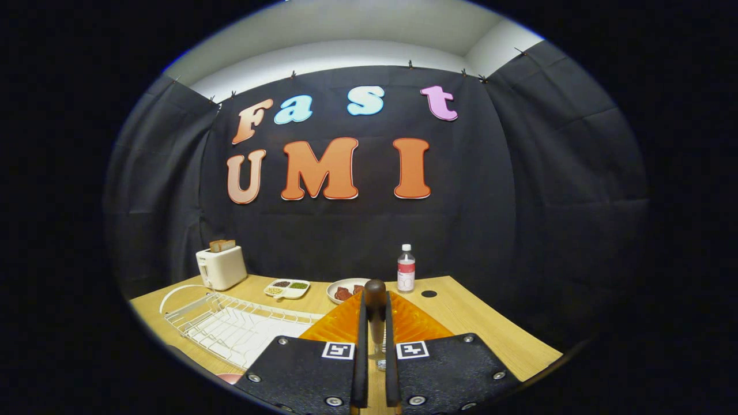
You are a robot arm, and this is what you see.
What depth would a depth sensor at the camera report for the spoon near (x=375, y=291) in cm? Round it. About 11 centimetres.
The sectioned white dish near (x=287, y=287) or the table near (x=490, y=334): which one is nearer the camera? The table.
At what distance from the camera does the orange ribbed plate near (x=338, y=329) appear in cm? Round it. About 9 centimetres.
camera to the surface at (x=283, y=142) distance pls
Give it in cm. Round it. About 78 centimetres.
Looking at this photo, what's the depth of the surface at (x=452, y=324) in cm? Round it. About 36 centimetres.
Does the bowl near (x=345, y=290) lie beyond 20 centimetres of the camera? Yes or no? Yes.
